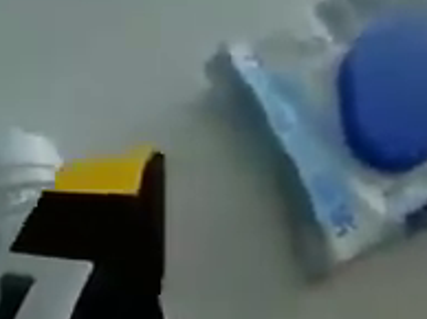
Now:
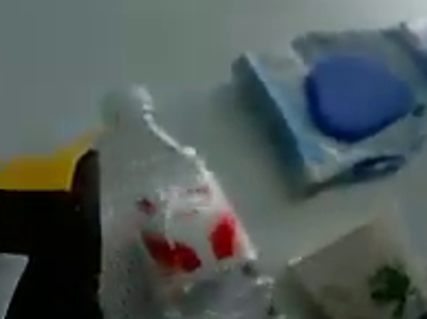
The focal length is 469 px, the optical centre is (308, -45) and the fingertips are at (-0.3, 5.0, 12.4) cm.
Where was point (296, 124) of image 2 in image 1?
[313, 159]
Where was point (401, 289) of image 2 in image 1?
out of view
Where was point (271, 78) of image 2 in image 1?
[280, 79]
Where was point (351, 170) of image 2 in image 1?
[401, 226]
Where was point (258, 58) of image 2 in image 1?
[259, 46]
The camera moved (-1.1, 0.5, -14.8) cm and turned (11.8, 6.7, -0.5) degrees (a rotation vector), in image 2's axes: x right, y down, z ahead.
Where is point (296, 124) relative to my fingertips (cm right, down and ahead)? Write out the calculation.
In image 1: (313, 159)
Lens distortion: large, but it has little effect on this depth
Without the rotation = (313, 159) rotated by (-11.8, -6.7, 0.5) degrees = (252, 289)
Parallax in y = 289 - 124 = 165 px
Pixels from centre = 289 - (-45) = 334 px
Depth = (focal length × move down - pixels from centre × move ahead) / parallax = (469 × 0.5 - 334 × (-14.8)) / 165 = (234.5 - (-4943.2)) / 165 = 5177.7 / 165 = 31.4 cm
Right of the camera ≈ -0.9 cm
Down from the camera ≈ 11.8 cm
Offset = (right, down, depth) - fingertips = (-0.9, 11.8, 31.4) - (-0.3, 5.0, 12.4) = (-0.6, 6.8, 19.0) cm
Between the fingers? no
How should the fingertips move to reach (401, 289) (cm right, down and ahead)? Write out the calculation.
In image 1: out of view, so can't triangulate
Estimated depth ≈ 19.1 cm
Right of the camera ≈ 4.8 cm
Down from the camera ≈ 17.0 cm
Offset = (right, down, depth) - fingertips = (4.8, 17.0, 19.1) - (-0.3, 5.0, 12.4) = (5.1, 12.0, 6.7) cm
Between the fingers? no
